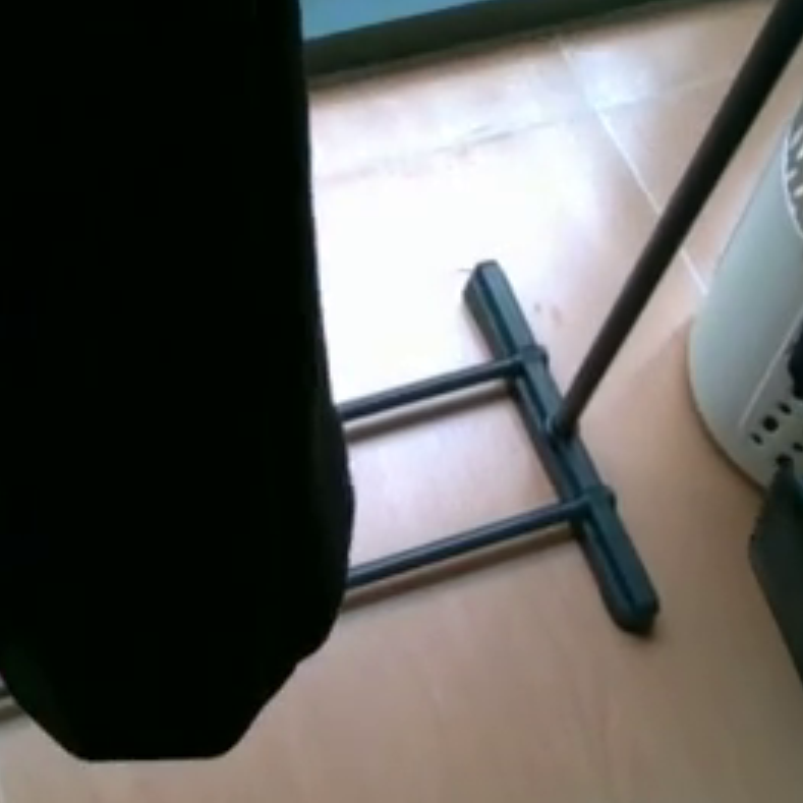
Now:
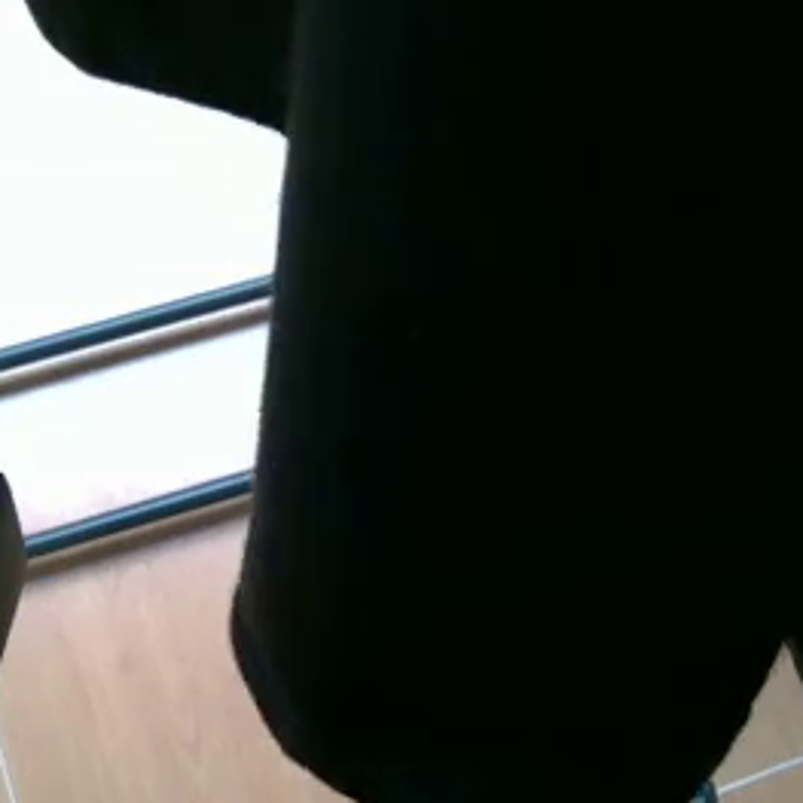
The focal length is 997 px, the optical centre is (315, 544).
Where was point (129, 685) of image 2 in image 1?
out of view
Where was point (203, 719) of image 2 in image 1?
out of view
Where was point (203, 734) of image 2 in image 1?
out of view
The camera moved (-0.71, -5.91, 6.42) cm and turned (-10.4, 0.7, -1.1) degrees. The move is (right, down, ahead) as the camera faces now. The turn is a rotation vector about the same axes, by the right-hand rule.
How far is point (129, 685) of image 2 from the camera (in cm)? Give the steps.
In image 1: out of view, so can't triangulate
Depth ~ 89.8 cm
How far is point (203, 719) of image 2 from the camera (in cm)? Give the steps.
In image 1: out of view, so can't triangulate
Depth ~ 89.5 cm
